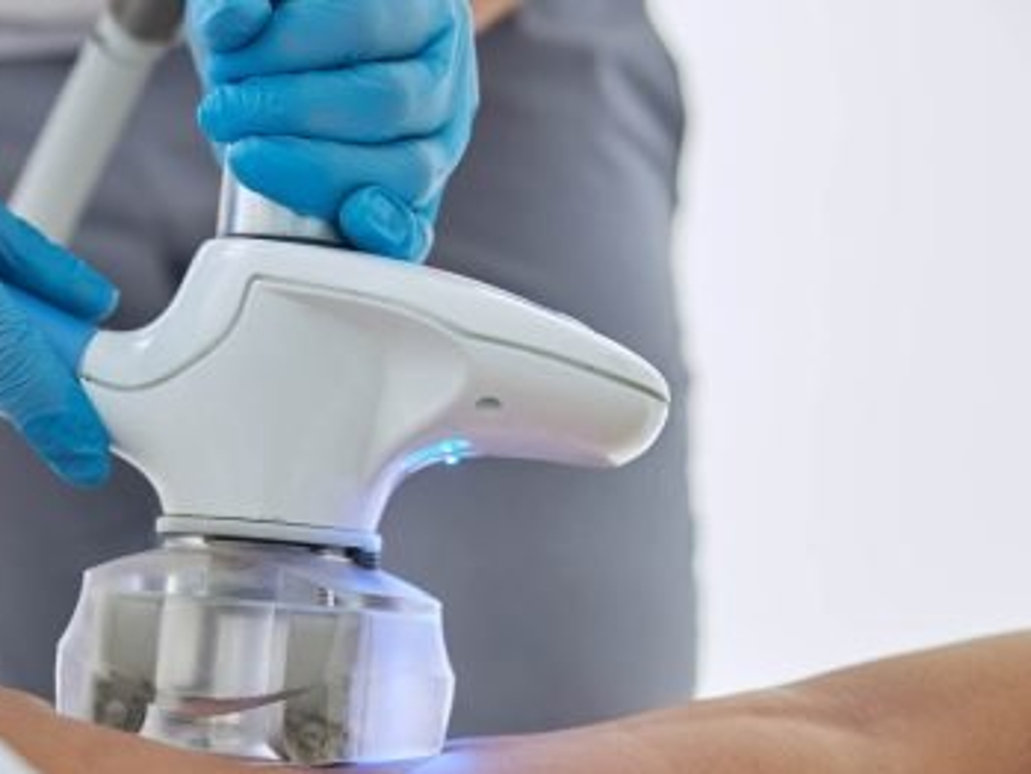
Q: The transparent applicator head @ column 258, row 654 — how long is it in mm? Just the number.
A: 116
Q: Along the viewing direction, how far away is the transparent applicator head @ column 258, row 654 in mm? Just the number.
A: 891
